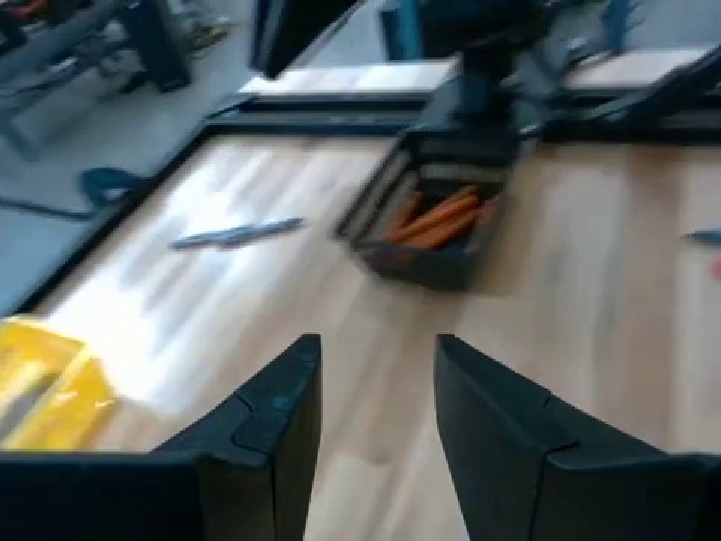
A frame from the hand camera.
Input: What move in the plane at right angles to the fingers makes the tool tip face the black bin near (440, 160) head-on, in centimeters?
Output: 8.3 cm to the right; 0.1 cm up
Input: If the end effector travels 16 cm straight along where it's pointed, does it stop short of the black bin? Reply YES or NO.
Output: YES
